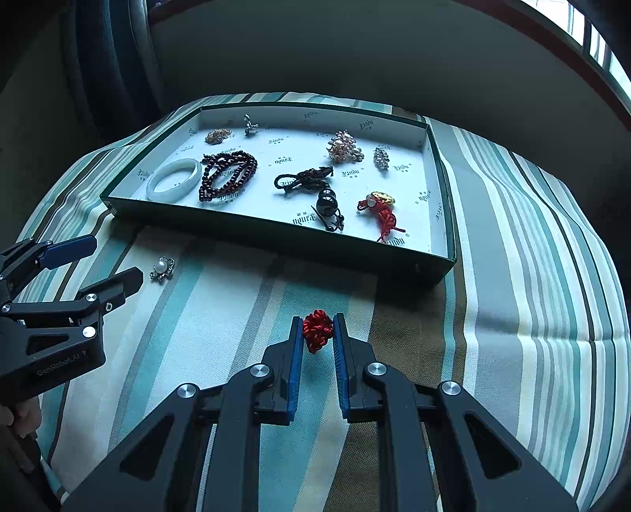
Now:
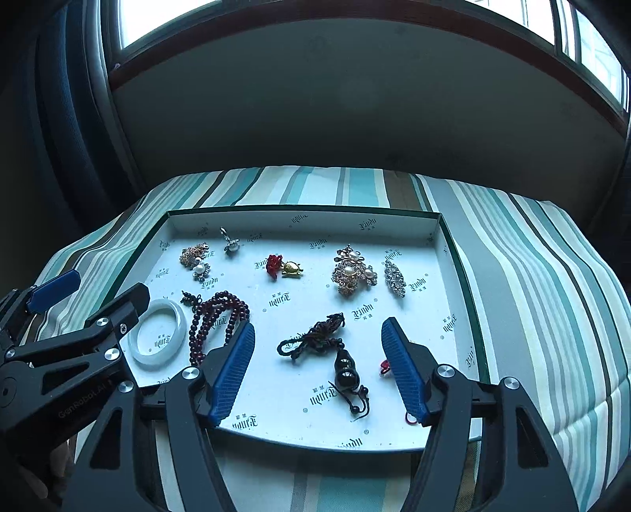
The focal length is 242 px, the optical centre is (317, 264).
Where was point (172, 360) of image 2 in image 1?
[184, 196]
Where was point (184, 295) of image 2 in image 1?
[205, 157]
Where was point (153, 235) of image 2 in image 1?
[184, 122]
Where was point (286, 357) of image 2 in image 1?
[280, 190]
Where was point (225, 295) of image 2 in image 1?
[240, 154]
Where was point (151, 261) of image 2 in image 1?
[179, 142]
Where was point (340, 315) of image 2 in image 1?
[330, 168]
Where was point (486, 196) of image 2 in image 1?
[485, 145]
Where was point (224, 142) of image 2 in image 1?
[254, 76]
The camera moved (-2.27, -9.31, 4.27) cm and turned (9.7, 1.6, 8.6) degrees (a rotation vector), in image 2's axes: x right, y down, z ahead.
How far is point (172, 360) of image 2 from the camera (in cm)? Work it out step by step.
Same point in image 1: (184, 196)
Lens distortion: too large to triangulate
Depth ≈ 16.8 cm
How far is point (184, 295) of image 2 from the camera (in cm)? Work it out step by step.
Same point in image 1: (205, 157)
Lens distortion: too large to triangulate
Depth ≈ 21.0 cm
